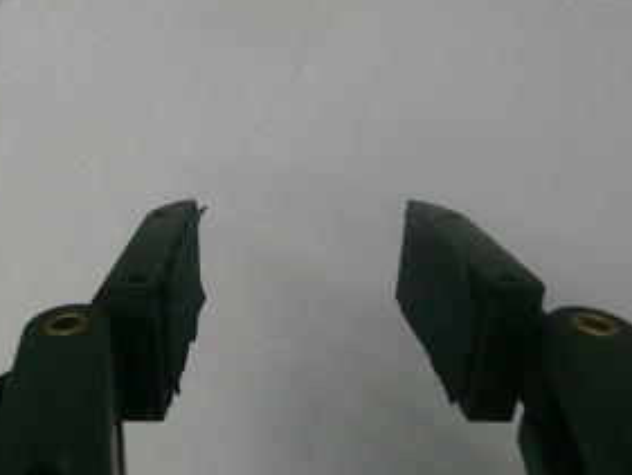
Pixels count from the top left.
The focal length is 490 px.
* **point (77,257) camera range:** 184mm
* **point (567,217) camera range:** 163mm
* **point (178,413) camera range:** 149mm
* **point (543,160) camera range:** 174mm
